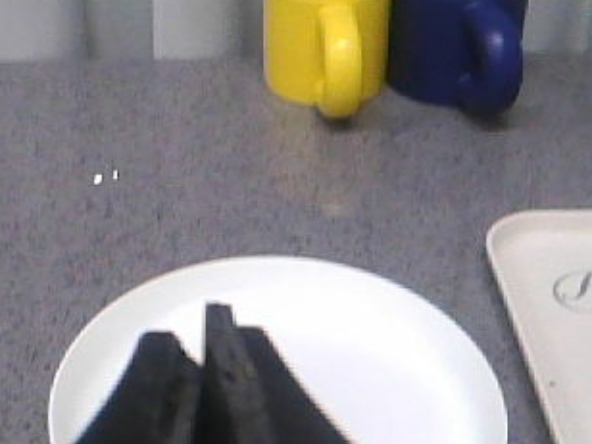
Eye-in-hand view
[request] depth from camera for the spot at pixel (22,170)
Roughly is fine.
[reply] It's about 58 cm away.
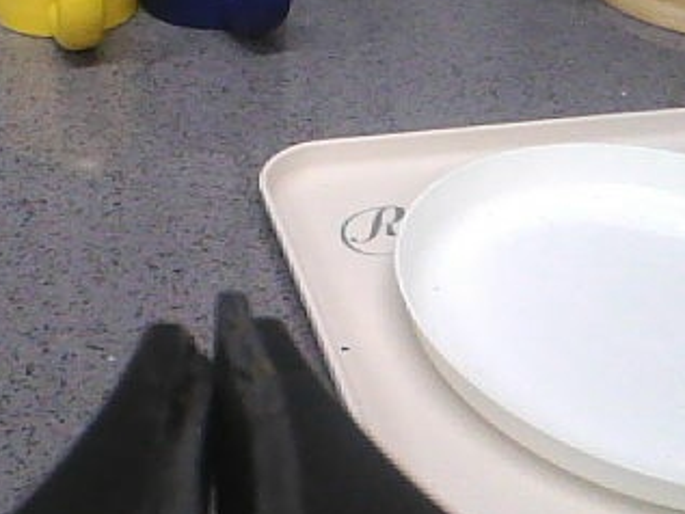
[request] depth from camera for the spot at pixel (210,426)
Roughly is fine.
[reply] It's about 11 cm away.
